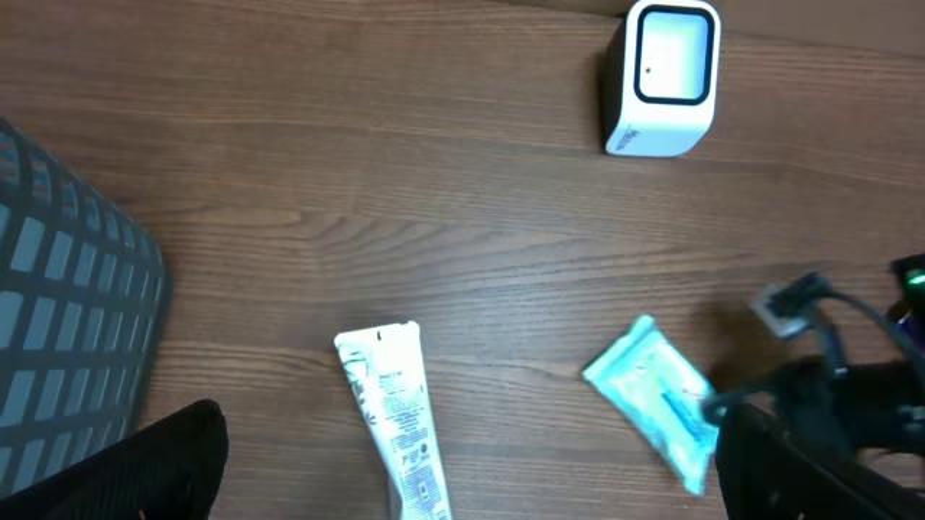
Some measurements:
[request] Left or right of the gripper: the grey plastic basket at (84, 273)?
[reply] Should be left.
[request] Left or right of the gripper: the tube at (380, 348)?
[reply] Should be left.
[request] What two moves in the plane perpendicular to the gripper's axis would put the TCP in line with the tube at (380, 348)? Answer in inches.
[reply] To center the tube at (380, 348) on the tool axis, the gripper moves 2.7 in to the left and 6.4 in down.
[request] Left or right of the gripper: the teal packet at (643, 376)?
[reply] Should be right.
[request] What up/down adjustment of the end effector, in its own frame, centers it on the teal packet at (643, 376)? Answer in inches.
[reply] The up/down move of the end effector in its own frame that lines it up with the teal packet at (643, 376) is 8.1 in down.
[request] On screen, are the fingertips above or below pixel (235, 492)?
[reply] In the picture, the fingertips are above pixel (235, 492).
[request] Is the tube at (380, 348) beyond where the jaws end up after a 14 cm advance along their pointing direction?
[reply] Yes.
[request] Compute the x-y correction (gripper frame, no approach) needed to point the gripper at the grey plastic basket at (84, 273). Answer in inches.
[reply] Shift 8.6 in to the left and 2.0 in down.
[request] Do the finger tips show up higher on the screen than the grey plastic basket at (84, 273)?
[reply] No.
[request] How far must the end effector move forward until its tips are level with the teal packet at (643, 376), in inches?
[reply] The teal packet at (643, 376) is 10.3 in ahead.
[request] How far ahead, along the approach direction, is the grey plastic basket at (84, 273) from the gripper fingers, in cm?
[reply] The grey plastic basket at (84, 273): 16.5 cm.
